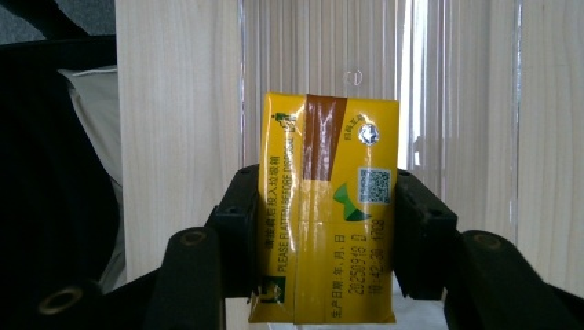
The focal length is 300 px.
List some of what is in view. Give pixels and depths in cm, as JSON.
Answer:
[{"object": "yellow rectangular drink carton", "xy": [325, 206], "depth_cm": 7.0}]

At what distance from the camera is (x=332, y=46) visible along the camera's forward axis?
238 mm

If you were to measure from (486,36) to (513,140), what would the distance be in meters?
0.09

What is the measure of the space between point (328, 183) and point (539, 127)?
10.29 inches

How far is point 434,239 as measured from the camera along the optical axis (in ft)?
0.20

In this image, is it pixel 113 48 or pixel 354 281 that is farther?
pixel 113 48

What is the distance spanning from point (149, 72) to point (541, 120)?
1.048 feet

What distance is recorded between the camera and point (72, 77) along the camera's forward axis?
338mm

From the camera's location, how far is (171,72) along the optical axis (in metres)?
0.24

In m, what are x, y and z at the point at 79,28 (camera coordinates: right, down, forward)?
(-0.340, -0.219, 0.476)

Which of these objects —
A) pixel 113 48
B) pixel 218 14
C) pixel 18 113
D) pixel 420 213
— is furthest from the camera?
pixel 113 48

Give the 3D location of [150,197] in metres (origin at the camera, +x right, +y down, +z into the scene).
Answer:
(-0.114, 0.026, 0.241)

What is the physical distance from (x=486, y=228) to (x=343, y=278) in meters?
0.23

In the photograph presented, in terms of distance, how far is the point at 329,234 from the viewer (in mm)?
70

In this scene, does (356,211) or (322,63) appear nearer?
(356,211)

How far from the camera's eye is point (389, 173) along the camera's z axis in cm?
7.3

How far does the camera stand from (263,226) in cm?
7.3

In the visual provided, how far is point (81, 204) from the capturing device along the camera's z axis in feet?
1.00
